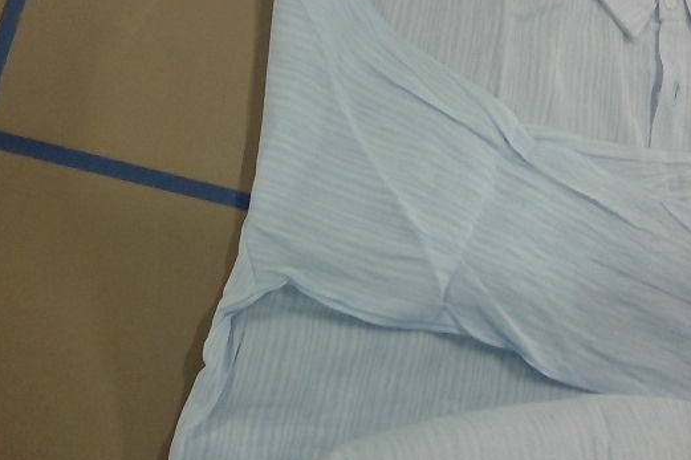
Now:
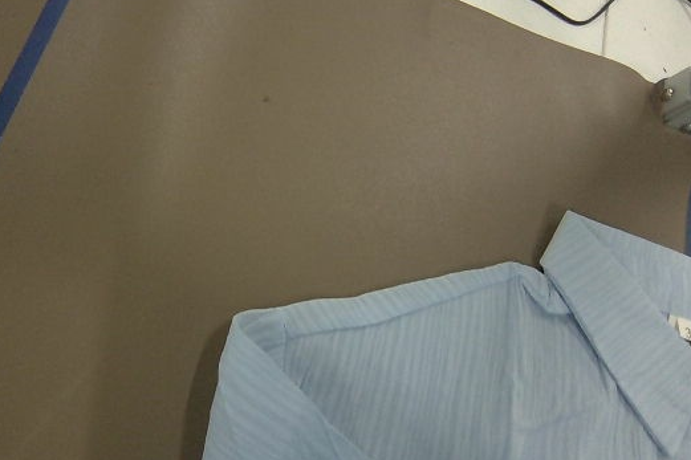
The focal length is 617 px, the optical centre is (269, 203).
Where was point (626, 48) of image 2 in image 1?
out of view
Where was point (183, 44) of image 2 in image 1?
out of view
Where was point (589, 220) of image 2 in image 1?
out of view
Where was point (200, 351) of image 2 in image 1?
out of view
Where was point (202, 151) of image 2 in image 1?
out of view
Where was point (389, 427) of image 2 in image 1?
[409, 10]
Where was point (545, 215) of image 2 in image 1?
out of view
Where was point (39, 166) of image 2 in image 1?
out of view
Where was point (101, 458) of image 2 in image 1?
[199, 24]
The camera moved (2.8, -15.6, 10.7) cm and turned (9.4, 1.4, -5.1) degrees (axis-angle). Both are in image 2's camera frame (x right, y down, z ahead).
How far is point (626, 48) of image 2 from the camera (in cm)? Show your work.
In image 1: out of view, so can't triangulate
Estimated depth ~ 56.4 cm
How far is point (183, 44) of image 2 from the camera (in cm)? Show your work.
In image 1: out of view, so can't triangulate
Estimated depth ~ 33.2 cm
